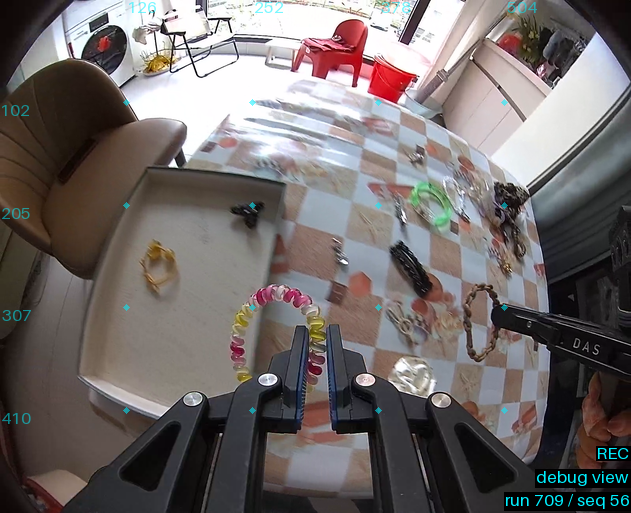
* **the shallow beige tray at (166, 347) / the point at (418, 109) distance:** 78.4 in
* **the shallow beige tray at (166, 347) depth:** 9.2 in
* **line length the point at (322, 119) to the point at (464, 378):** 21.0 in
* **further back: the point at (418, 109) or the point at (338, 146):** the point at (418, 109)
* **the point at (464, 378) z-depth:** 11.9 in
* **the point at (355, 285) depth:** 12.5 in
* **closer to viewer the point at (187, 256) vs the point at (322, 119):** the point at (187, 256)
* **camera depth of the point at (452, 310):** 13.3 in
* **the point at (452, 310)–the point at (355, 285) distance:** 6.6 in
